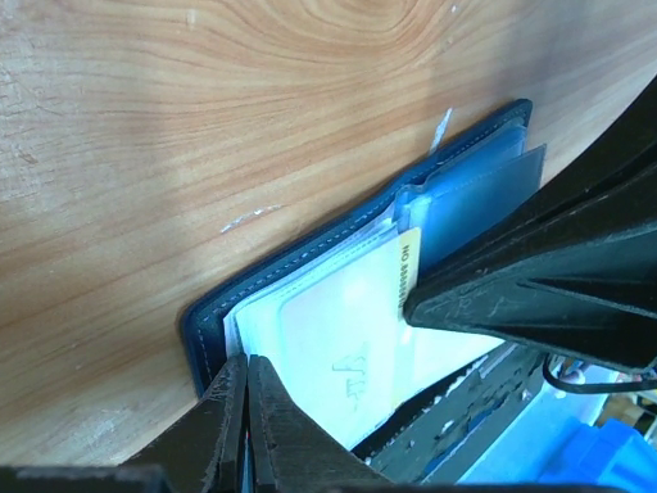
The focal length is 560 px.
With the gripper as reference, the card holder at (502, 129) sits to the right.
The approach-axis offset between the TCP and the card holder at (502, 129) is 8.6 centimeters.
